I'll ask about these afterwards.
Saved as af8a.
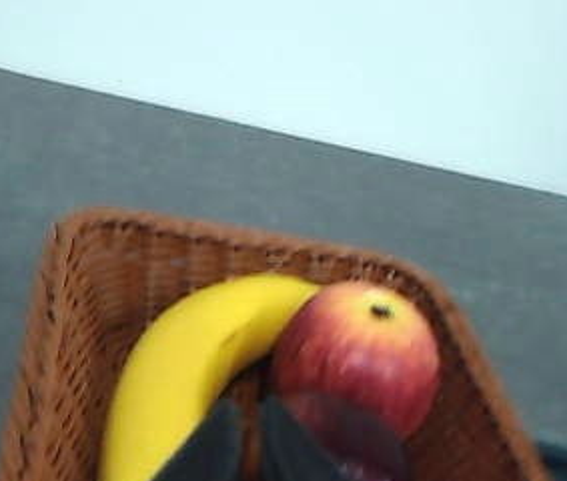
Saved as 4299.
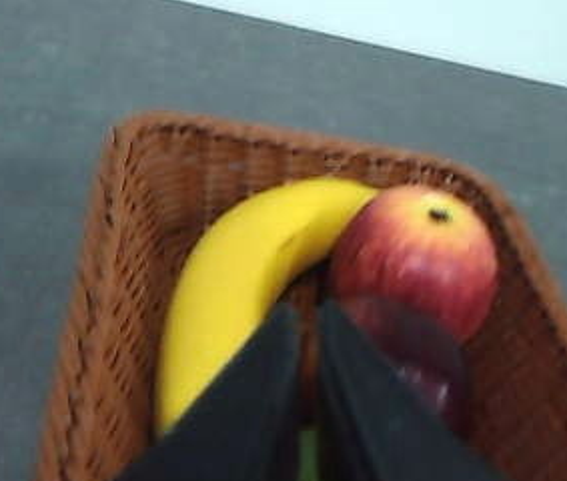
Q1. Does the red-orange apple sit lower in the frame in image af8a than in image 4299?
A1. yes

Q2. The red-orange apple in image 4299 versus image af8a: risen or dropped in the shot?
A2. risen

